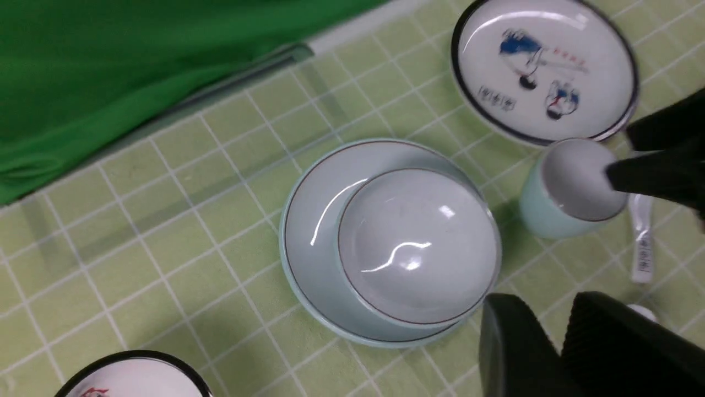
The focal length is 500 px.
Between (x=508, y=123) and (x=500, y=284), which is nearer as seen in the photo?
(x=500, y=284)

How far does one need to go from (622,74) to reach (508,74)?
0.112 m

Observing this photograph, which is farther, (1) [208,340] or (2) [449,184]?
(2) [449,184]

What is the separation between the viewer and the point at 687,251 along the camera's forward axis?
17.74 inches

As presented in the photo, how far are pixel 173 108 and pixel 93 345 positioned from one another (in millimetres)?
212

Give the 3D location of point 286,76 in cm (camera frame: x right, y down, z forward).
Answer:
(-6.5, -12.3, 48.0)

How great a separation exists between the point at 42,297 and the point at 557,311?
0.413m

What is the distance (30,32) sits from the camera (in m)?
0.345

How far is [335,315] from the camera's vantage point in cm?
38.9

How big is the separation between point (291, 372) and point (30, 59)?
30.0 centimetres

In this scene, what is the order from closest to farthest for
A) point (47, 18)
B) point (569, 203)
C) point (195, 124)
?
point (47, 18)
point (569, 203)
point (195, 124)

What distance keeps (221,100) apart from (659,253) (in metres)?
0.421

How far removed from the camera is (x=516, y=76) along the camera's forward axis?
497mm

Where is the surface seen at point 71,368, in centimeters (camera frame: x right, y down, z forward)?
(-20.9, 12.1, 36.9)

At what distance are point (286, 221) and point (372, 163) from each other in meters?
0.092

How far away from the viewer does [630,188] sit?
1.150 ft

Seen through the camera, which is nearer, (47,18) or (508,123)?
(47,18)

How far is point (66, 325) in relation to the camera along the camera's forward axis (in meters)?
0.381

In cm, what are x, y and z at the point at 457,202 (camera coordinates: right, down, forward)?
(8.9, -0.2, 42.6)

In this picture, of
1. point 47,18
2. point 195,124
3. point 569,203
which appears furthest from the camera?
point 195,124

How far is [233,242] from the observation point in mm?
417

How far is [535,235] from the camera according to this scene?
0.425 m

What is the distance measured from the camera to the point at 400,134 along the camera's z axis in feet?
1.535
